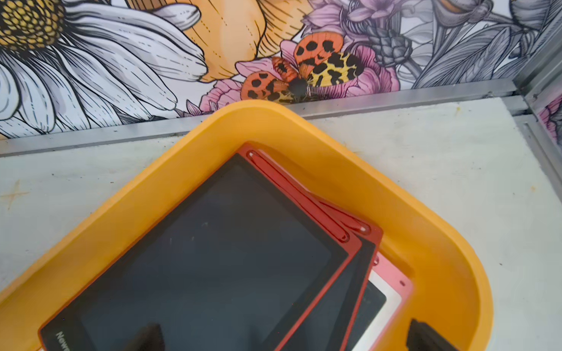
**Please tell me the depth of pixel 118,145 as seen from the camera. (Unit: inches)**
12.4 in

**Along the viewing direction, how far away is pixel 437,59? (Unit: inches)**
12.7 in

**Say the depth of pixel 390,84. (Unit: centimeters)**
35.1 cm

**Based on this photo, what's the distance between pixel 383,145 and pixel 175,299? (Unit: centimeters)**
25.8 cm

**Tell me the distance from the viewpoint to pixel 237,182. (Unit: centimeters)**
25.1 cm

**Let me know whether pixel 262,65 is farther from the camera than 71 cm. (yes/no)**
No

